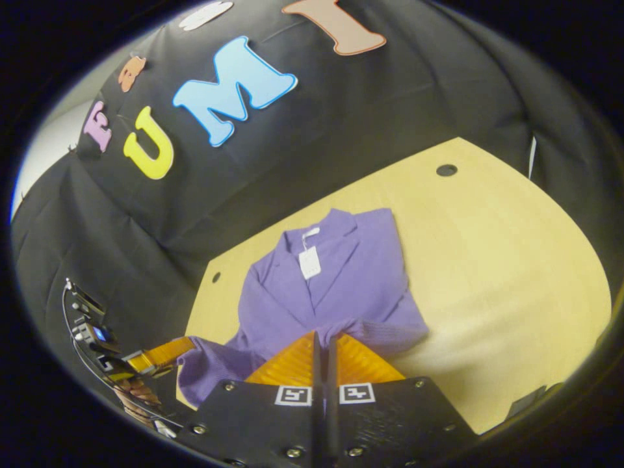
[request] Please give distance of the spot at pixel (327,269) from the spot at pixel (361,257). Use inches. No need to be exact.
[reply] roughly 3 inches
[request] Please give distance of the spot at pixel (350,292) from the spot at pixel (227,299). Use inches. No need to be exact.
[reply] roughly 16 inches
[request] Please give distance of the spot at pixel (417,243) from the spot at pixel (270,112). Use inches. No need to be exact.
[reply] roughly 20 inches
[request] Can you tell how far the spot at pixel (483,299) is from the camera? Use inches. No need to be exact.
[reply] roughly 8 inches
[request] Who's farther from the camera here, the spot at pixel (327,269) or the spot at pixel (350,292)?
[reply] the spot at pixel (327,269)
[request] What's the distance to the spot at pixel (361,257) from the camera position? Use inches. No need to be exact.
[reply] roughly 15 inches
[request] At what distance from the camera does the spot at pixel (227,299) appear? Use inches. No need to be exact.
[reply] roughly 22 inches
